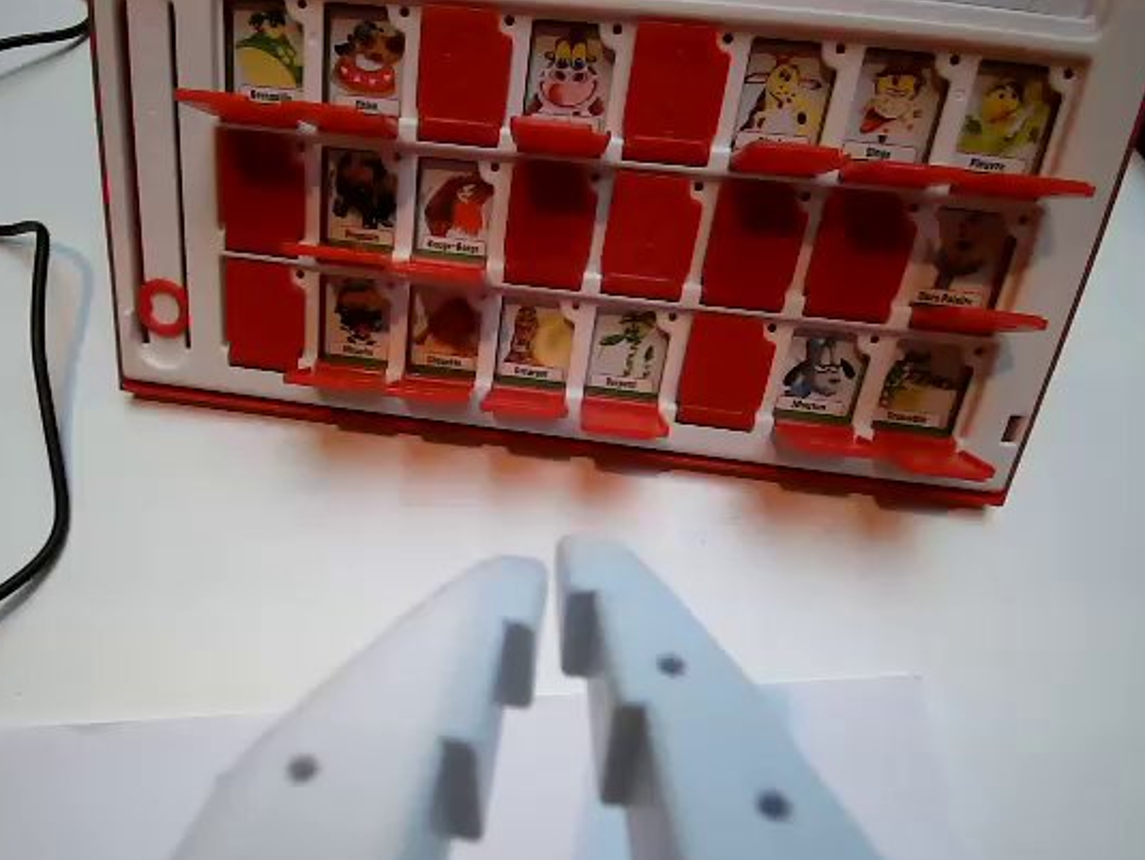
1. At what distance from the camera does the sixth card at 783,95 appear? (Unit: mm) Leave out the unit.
217
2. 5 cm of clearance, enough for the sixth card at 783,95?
Yes.
